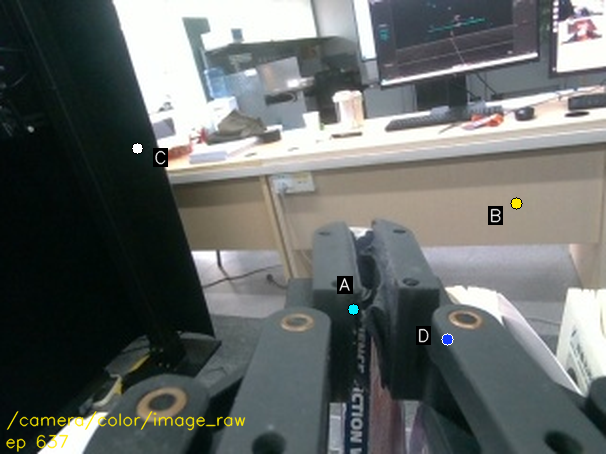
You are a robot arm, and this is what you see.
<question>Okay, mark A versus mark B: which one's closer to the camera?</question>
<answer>mark A</answer>
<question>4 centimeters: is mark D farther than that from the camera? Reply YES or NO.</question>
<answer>YES</answer>
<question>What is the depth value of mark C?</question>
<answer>133 centimeters</answer>
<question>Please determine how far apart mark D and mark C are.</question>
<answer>141 centimeters</answer>
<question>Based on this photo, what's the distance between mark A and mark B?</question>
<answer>141 centimeters</answer>
